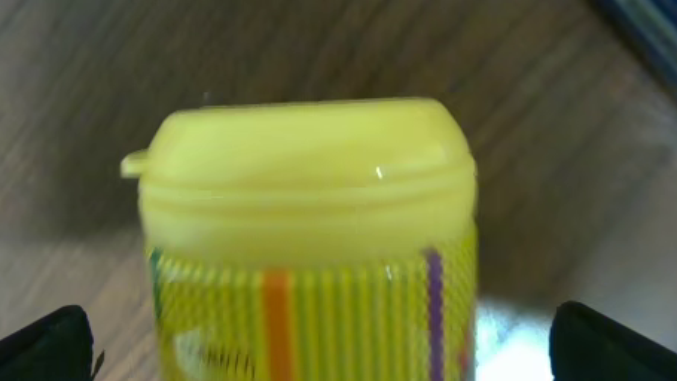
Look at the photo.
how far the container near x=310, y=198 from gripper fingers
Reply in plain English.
The distance from the fingertips to the container near x=310, y=198 is 4.2 cm.
